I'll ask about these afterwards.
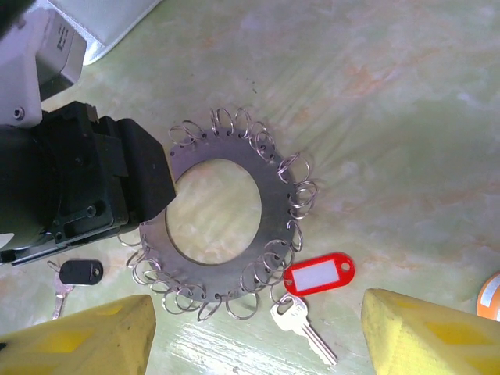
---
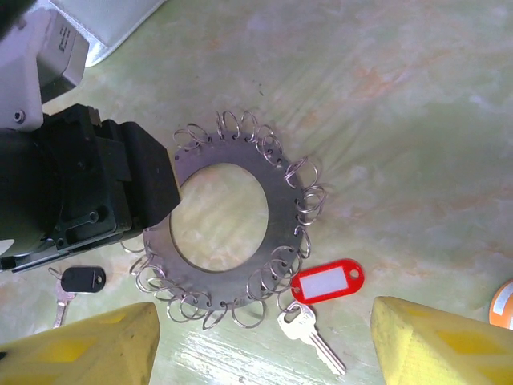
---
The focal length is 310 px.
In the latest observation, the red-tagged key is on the right.
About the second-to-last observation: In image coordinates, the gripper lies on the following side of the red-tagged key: left.
